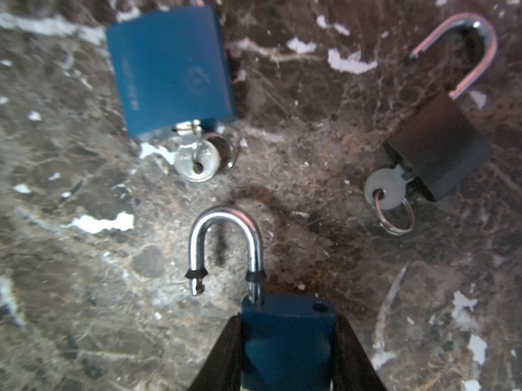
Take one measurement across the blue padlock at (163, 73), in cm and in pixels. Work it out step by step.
True span ≈ 4.3 cm
Edge pixels: (116, 83), (226, 61)
Span in pixels = sqrt((226 - 116)^2 + (83 - 61)^2) = 112 px
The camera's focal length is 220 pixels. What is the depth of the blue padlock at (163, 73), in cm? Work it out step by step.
Distance from the camera = focal length * true span / span in pixels = 220 * 4.3 / 112 = 8.4 cm
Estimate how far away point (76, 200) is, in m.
0.107
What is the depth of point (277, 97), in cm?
9.8
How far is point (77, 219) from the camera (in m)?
0.108
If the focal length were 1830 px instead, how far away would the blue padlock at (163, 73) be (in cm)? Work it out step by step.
Distance from the camera = focal length * true span / span in pixels = 1830 * 4.3 / 112 = 70.3 cm
